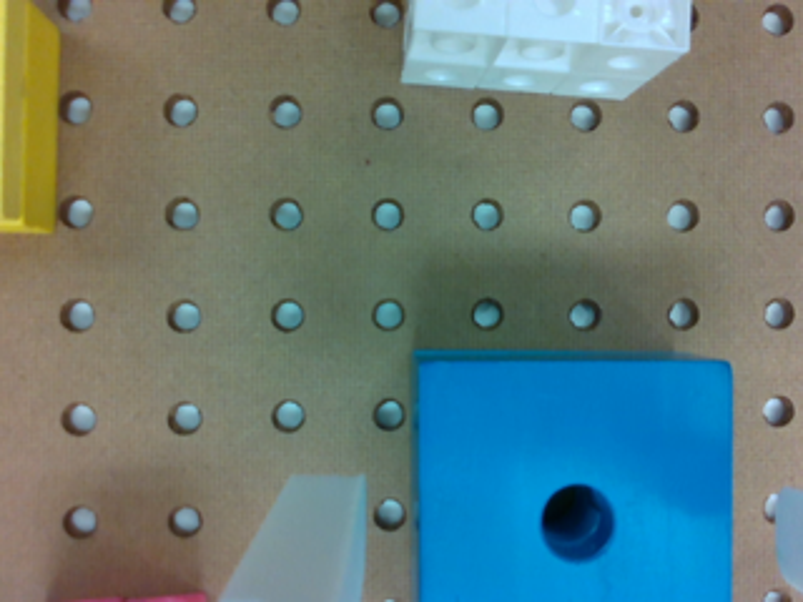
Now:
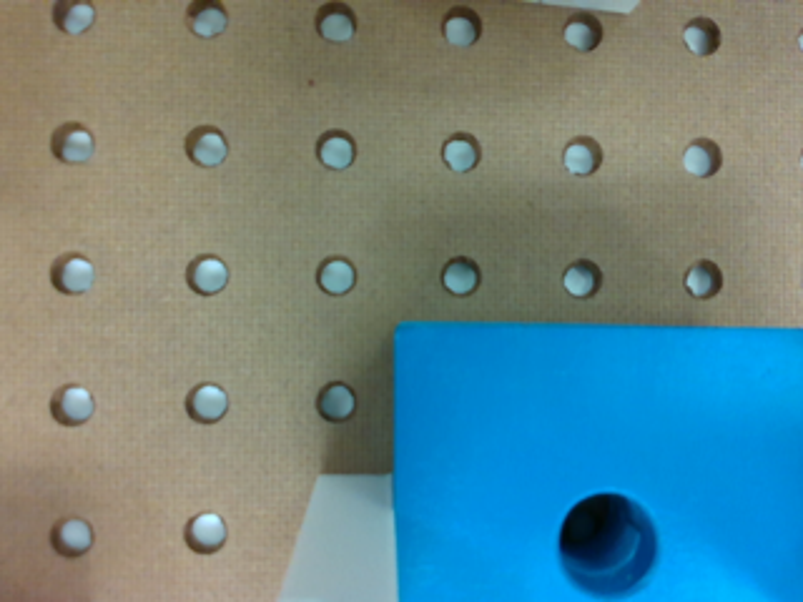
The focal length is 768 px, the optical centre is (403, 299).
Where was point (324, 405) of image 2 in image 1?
[380, 417]
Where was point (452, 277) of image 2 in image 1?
[481, 314]
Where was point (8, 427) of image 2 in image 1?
[135, 436]
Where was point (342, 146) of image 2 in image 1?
[392, 211]
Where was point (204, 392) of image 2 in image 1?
[285, 407]
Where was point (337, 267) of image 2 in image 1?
[389, 307]
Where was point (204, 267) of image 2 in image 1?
[284, 308]
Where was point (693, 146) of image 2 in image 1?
[676, 205]
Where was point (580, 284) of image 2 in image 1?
[584, 318]
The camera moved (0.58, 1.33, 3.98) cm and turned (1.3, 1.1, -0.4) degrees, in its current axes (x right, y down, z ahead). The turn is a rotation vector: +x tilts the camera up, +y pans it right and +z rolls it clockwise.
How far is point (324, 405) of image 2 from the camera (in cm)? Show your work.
In image 1: (380, 417)
Lens distortion: small
Corrected for the turn = (380, 417) rotated by (-1.3, -1.1, 0.4) degrees = (364, 435)
Disparity in x = 364 - 324 = 40 px
Pixels from centre = 364 - 403 = -39 px
Depth = (focal length * move right - pixels from centre * move ahead) / disparity = (768 * 0.58 - (-39) * 3.98) / 40 = (445.44 - (-155.22)) / 40 = 600.66 / 40 = 15.0 cm
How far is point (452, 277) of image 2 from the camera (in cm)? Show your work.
In image 1: (481, 314)
Lens distortion: small
Corrected for the turn = (481, 314) rotated by (-1.3, -1.1, 0.4) degrees = (466, 332)
Disparity in y = 332 - 277 = 55 px
Pixels from centre = 332 - 299 = 33 px
Depth = (focal length * move down - pixels from centre * move ahead) / disparity = (768 * 1.33 - 33 * 3.98) / 55 = (1021.44 - 131.34) / 55 = 890.1 / 55 = 16.2 cm
